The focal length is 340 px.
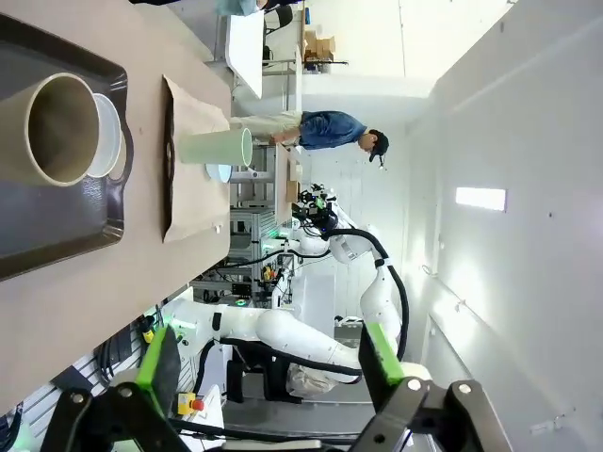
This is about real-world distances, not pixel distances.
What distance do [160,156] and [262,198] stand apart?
10.994 feet

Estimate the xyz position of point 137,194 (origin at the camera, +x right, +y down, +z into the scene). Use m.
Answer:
(-0.296, -0.073, 0.596)

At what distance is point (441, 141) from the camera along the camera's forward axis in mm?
3507

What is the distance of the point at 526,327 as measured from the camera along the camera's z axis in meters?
1.798

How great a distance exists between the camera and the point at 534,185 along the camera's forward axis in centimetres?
182.8

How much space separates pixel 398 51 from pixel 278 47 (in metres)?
1.439

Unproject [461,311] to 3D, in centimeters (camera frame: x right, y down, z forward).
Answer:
(151.7, 70.7, 280.9)

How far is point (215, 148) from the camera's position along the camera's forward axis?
2.375ft

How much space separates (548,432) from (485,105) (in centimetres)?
250.7

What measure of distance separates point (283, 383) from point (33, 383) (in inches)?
111.76

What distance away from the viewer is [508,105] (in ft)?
6.918

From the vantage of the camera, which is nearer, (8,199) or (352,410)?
(8,199)

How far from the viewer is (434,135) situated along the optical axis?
12.123ft

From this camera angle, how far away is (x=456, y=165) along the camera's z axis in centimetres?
311.9

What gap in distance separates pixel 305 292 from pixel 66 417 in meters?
2.555

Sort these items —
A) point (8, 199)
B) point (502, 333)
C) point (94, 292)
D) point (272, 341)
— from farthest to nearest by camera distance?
1. point (502, 333)
2. point (272, 341)
3. point (94, 292)
4. point (8, 199)

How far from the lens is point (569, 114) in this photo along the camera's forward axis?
1.404 m

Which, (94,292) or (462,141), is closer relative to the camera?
(94,292)

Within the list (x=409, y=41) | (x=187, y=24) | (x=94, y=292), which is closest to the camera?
(x=94, y=292)

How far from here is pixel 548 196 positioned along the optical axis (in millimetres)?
1671

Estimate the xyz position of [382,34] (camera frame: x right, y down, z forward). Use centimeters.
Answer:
(104.9, -238.4, 352.9)

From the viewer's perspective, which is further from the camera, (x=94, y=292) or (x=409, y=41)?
(x=409, y=41)

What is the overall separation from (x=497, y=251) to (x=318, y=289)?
1425mm
